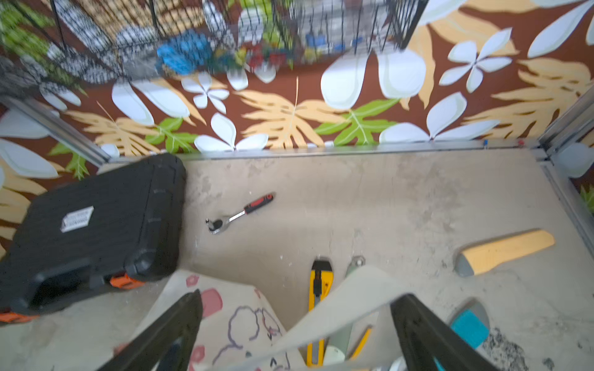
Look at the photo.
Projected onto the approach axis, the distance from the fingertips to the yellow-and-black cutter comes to 19 centimeters.
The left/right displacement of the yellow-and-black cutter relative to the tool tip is 4 centimeters right.
